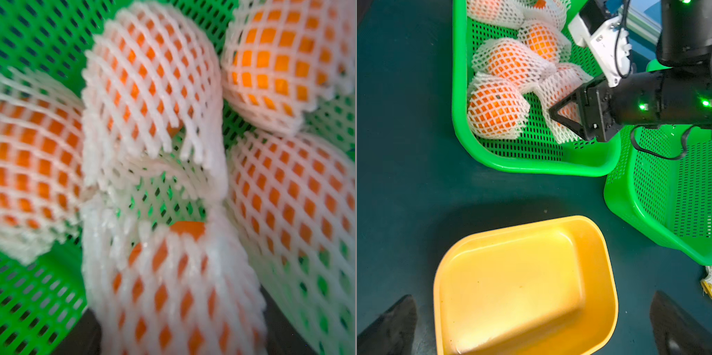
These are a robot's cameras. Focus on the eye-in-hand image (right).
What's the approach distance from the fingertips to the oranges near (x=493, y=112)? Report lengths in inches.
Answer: Close to 9.4 in.
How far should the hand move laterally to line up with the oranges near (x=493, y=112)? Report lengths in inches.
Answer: It comes to 2.1 in to the left.
